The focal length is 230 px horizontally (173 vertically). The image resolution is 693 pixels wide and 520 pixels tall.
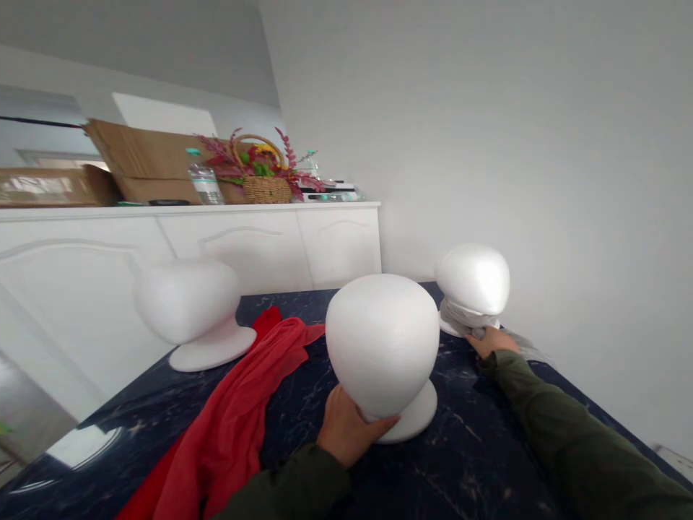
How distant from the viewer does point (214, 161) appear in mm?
872

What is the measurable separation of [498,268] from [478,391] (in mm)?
311

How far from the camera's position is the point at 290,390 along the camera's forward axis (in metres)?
0.430

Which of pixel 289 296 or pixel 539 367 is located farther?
pixel 289 296

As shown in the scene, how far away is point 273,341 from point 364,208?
820 millimetres

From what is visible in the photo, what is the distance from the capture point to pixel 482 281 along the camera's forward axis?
1.419ft

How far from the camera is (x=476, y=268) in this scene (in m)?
0.436

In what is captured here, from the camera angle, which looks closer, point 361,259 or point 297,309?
point 297,309

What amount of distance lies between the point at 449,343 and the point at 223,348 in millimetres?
497

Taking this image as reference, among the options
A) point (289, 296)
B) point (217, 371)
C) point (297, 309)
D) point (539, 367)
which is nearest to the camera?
point (539, 367)

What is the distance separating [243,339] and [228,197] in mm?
711

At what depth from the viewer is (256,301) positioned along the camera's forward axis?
88.3 centimetres

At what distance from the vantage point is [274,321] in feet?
2.206

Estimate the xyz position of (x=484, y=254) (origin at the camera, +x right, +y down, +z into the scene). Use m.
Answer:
(0.291, -0.016, 0.435)

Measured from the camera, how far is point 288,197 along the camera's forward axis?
0.916m

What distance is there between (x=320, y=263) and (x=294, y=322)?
51.3 cm

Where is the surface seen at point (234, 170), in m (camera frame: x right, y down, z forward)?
(-0.369, -0.406, 0.895)

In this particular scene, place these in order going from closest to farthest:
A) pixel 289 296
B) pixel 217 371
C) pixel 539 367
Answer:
pixel 539 367 < pixel 217 371 < pixel 289 296

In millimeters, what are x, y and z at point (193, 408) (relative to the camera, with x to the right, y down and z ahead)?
(-254, 337, 435)

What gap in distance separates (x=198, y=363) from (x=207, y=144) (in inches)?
33.28

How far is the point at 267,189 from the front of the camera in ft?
2.802

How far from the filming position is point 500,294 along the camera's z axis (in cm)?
43.2

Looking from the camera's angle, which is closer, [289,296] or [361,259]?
[289,296]
